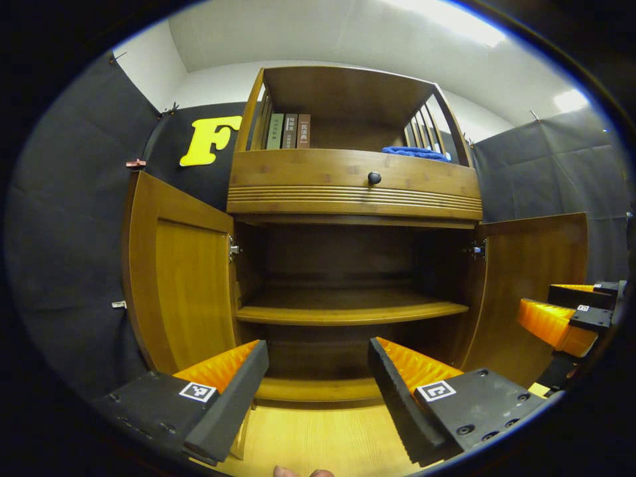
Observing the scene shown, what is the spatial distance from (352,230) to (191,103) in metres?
0.208

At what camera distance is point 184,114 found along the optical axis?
13.9cm

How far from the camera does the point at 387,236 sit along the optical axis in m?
0.135

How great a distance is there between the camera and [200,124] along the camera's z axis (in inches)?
5.46

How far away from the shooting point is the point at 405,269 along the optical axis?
13.4 cm

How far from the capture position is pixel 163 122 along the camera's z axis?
0.450 feet

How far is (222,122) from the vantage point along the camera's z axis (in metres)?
0.140

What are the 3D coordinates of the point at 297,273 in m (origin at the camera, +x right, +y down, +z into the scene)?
(-0.013, 0.025, 0.130)

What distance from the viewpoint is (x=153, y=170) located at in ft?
0.436

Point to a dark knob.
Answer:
(374,177)

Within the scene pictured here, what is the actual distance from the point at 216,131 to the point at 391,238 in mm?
166

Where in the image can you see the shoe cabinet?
(352,199)

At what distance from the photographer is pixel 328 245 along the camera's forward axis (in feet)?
0.435

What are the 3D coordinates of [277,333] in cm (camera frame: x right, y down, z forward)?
(-2.7, 7.1, 12.5)

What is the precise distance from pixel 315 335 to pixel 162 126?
0.248 meters

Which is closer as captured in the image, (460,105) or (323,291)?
(323,291)

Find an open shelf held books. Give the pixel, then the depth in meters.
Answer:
(289,130), 0.115 meters

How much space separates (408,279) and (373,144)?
0.113m

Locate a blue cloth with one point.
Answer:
[417, 153]
